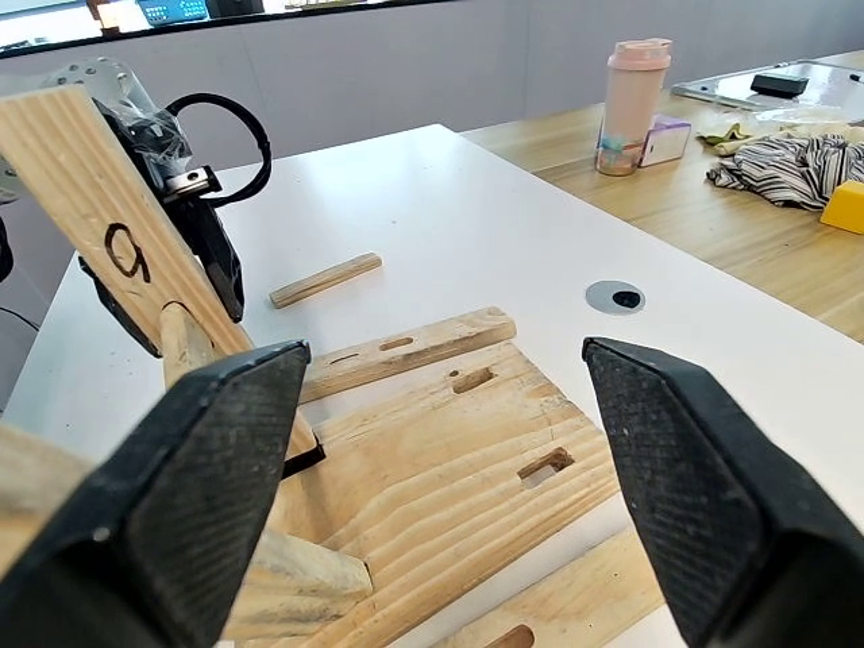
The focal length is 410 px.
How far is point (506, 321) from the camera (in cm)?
38.6
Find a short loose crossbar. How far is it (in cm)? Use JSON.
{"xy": [324, 281], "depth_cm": 47.7}
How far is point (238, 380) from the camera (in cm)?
7.0
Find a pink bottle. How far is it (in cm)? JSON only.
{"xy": [635, 101], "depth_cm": 59.8}
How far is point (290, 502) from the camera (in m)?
0.248
